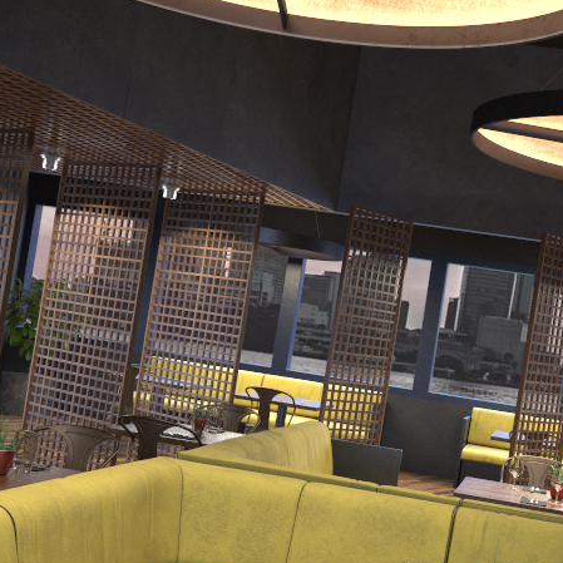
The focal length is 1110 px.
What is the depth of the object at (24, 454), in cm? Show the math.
Edges: (26, 430), (25, 474)
True size ≈ 19.6 cm
Apparent size = √((26 - 25)² + (474 - 430)²) = 44 px
Distance from the camera = focal length · true size / apparent size = 1110 · 19.6 / 44 = 494.5 cm
